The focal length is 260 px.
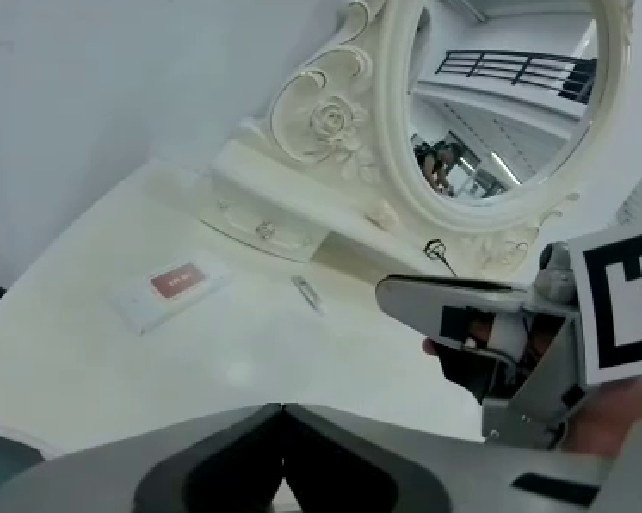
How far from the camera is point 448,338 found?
148 millimetres

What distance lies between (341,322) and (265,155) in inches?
10.96

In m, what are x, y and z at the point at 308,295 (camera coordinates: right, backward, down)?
(-0.016, -0.350, 0.052)

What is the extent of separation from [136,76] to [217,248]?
329 millimetres

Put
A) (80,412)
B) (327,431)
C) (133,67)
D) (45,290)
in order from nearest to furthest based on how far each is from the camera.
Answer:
1. (327,431)
2. (80,412)
3. (45,290)
4. (133,67)

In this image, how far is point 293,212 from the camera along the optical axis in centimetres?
32.4

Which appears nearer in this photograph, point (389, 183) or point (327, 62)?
point (327, 62)

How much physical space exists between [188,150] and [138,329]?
1.134 ft

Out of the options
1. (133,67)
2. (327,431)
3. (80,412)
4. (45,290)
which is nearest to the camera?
(327,431)

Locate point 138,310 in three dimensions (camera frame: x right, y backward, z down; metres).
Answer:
(-0.153, -0.183, 0.044)

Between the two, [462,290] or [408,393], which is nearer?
[462,290]

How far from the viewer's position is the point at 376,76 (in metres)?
0.342

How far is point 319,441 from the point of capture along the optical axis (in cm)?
7.5

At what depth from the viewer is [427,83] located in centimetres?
566.4

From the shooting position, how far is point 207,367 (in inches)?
7.66

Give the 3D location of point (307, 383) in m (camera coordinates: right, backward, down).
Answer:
(-0.011, -0.244, 0.127)

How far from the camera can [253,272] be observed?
321mm

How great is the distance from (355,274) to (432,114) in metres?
6.552

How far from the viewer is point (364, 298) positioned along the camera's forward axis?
0.428m

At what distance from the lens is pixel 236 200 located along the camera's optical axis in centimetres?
31.4

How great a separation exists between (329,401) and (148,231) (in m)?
0.279

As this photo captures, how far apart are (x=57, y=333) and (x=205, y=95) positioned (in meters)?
0.392

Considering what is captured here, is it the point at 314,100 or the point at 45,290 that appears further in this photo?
the point at 314,100
